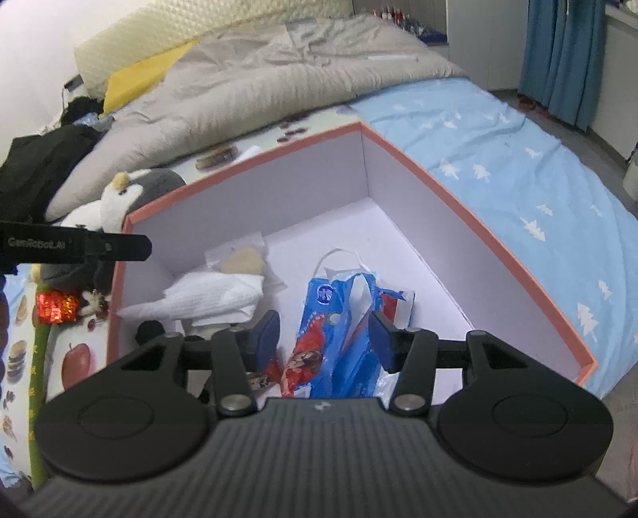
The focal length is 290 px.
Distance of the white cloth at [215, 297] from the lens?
That's 27 cm.
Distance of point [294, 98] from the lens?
That's 58 cm.
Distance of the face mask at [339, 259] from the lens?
That's 35 cm.
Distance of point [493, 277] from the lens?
That's 20 cm.
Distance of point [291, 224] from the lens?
That's 40 cm.
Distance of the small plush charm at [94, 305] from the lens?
That's 35 cm.
